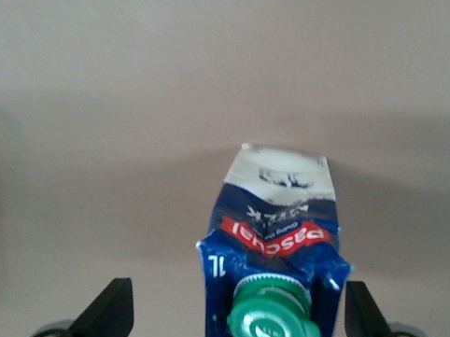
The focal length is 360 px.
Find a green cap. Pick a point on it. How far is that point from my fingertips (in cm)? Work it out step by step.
Where the fingertips would meet: at (242, 289), depth ~ 16.4 cm
Green cap: at (269, 322), depth ~ 13.6 cm
Forward = object depth - fingertip depth = 13.6 - 16.4 = -2.8 cm
Right of the fingertips ~ 1.2 cm
Down from the fingertips ~ 0.2 cm
Total distance = sqrt(forward**2 + right**2 + down**2) = sqrt((-2.8)**2 + 1.2**2 + 0.2**2) = 3.1 cm
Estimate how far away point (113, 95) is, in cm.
31.4
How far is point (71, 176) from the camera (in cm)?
33.8
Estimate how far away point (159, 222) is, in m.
0.344
